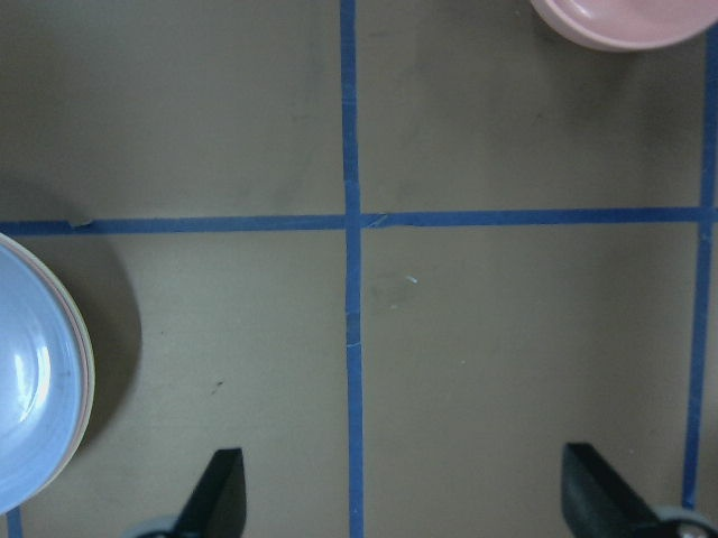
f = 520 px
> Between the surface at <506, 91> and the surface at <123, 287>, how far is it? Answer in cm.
28.8cm
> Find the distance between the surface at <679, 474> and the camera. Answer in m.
0.369m
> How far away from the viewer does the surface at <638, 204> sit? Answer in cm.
34.9cm
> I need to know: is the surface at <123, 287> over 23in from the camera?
no
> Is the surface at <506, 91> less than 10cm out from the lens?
no
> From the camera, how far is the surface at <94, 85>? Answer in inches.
13.4in
